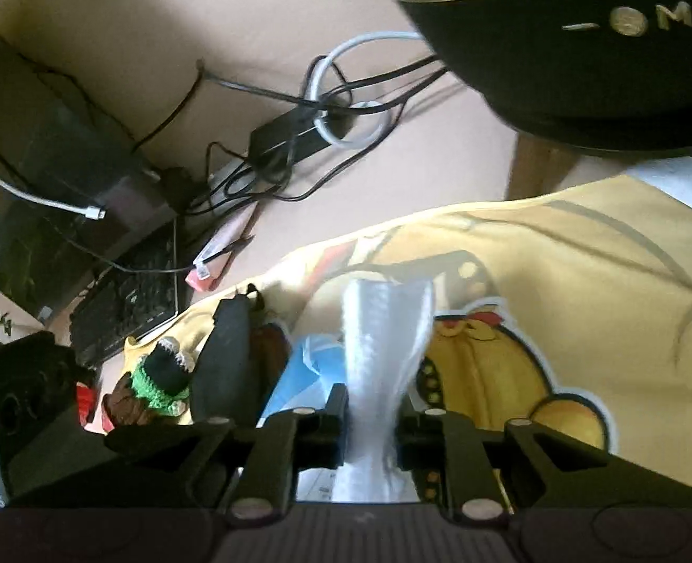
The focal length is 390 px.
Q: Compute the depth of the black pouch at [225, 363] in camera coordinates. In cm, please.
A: About 29.0 cm.
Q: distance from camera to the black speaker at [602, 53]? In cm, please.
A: About 9.7 cm.
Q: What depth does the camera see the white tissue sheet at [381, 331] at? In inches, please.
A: About 5.2 in.
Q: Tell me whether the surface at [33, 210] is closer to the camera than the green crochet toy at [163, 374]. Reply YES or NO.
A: NO.
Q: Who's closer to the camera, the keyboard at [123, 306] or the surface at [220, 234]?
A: The surface at [220, 234].
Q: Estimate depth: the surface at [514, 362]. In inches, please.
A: About 7.2 in.
